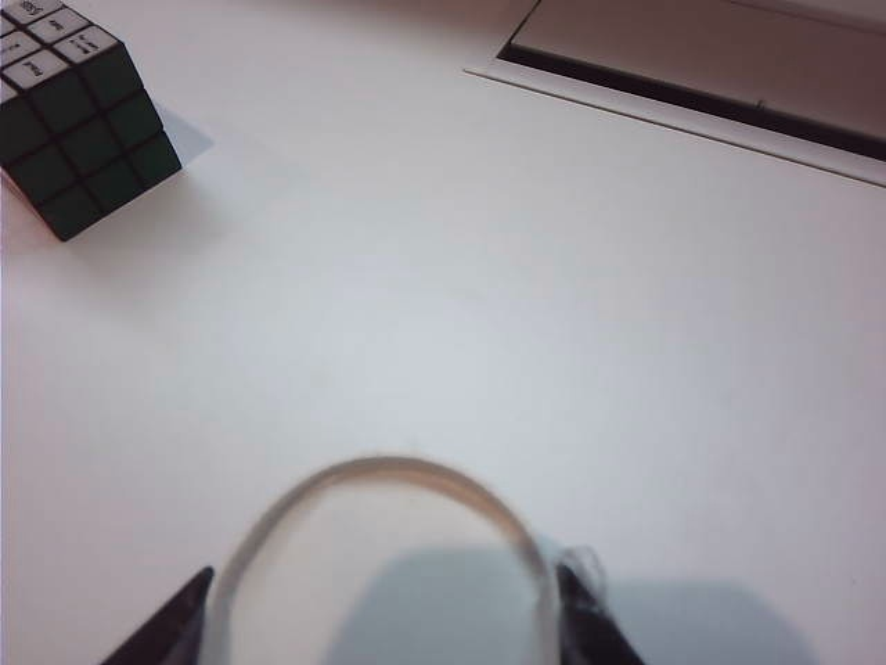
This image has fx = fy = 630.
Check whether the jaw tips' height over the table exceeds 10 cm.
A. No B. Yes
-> A. No
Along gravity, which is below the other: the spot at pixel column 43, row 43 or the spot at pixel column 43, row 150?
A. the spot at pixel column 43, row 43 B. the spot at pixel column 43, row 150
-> B. the spot at pixel column 43, row 150
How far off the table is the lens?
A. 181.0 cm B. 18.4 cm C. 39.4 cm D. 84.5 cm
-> B. 18.4 cm
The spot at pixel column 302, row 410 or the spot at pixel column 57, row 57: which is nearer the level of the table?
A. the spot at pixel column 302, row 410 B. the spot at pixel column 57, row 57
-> A. the spot at pixel column 302, row 410
